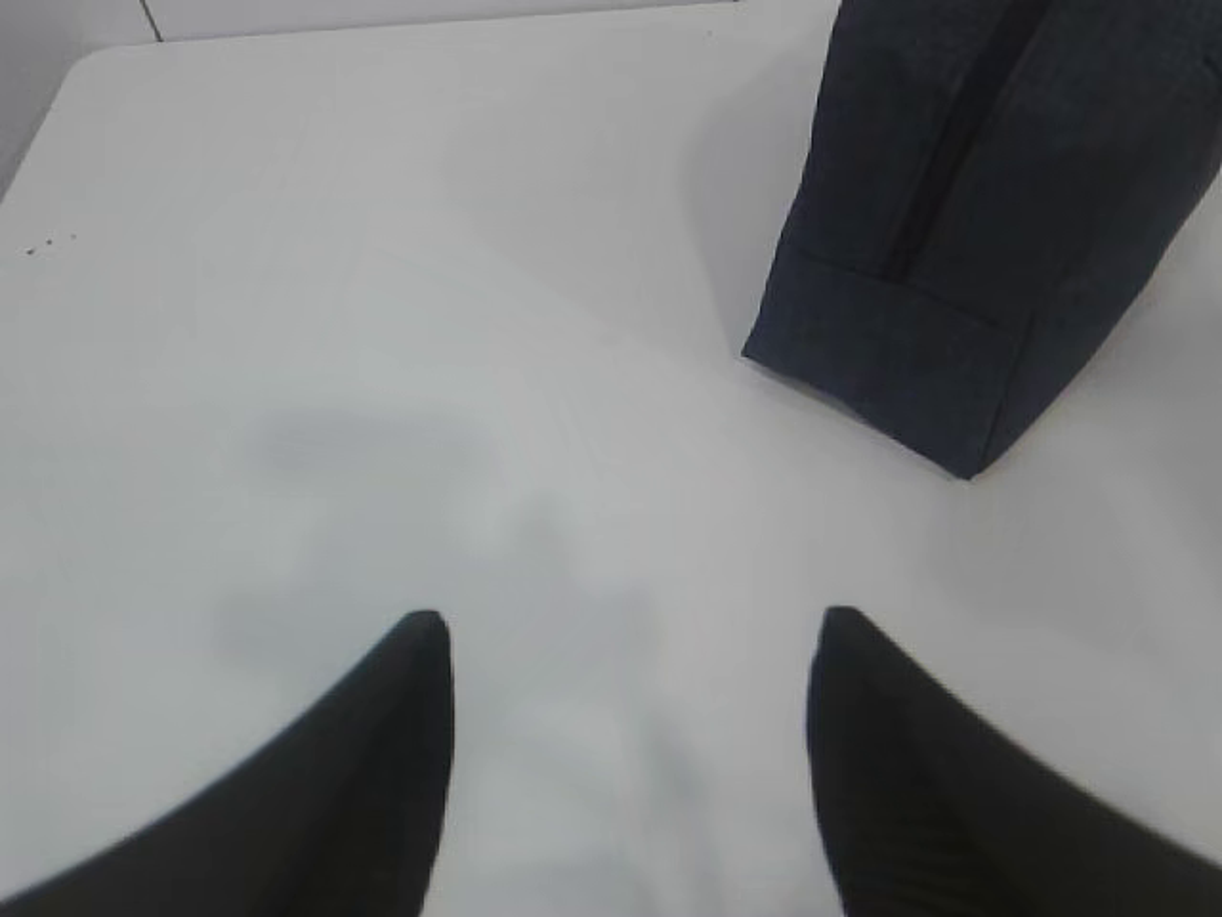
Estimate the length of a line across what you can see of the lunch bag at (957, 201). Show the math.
Real size ~ 10.3 cm
Edge pixels: (807, 160), (1160, 258)
Size in pixels = sqrt((1160 - 807)**2 + (258 - 160)**2) = 366 px
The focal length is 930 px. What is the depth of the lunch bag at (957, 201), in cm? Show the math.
Distance = focal length * real size / size in pixels = 930 * 10.3 / 366 = 26.2 cm
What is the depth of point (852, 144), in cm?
26.7
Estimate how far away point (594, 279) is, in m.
0.407
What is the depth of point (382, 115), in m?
0.485
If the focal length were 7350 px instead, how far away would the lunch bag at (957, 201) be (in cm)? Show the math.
Distance = focal length * real size / size in pixels = 7350 * 10.3 / 366 = 206.8 cm
